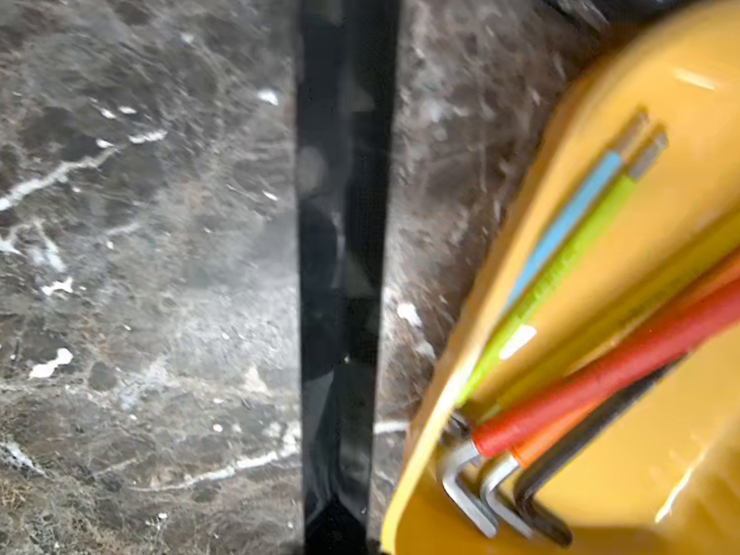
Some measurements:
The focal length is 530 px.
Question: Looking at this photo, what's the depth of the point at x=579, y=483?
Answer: Maybe 27.9 cm.

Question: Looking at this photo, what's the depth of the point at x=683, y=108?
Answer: Maybe 21.3 cm.

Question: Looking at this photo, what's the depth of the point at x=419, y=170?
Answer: Maybe 23.0 cm.

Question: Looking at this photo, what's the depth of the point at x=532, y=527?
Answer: Maybe 28.1 cm.

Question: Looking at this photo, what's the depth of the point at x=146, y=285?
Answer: Maybe 25.7 cm.

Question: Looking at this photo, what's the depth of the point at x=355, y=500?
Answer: Maybe 7.0 cm.

